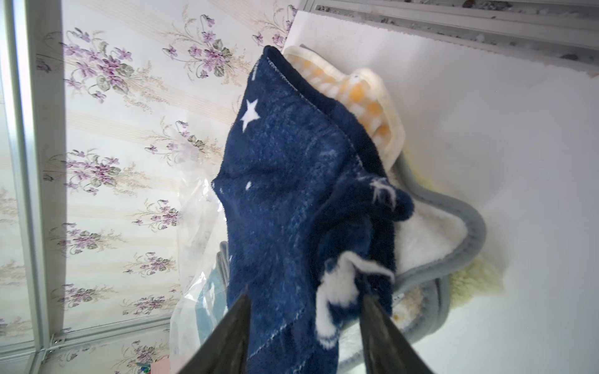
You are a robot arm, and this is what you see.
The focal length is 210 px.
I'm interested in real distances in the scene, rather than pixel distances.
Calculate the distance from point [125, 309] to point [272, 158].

around 94.7 cm

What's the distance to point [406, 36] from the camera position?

around 23.2 cm

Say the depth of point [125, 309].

around 77.5 cm

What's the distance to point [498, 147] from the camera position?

around 16.3 cm

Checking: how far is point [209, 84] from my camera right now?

around 48.7 cm

